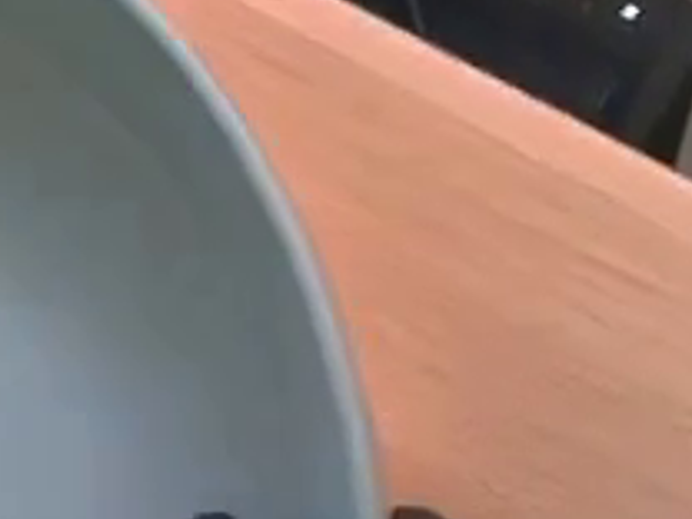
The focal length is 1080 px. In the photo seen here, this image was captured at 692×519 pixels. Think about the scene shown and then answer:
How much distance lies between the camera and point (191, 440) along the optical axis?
12.5 cm

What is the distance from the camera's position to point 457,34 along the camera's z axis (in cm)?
68.2

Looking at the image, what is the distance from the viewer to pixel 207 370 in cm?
12.5

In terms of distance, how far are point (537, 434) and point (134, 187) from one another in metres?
0.07

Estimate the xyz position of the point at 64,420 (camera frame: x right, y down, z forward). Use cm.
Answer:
(-3.5, 2.0, 13.1)

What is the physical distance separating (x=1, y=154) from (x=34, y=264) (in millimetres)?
15

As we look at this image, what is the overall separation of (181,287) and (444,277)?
0.152 ft

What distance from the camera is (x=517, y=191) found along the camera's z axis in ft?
0.53

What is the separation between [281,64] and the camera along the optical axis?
0.16 m

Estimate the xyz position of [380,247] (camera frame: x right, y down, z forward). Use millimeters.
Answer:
(5, -1, 160)

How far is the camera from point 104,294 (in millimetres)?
131

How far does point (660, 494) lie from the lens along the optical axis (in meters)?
0.16

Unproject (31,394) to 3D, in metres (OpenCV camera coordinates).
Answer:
(-0.040, 0.017, 0.132)

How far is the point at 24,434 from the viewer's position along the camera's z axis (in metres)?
0.13

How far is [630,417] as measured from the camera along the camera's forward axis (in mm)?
157
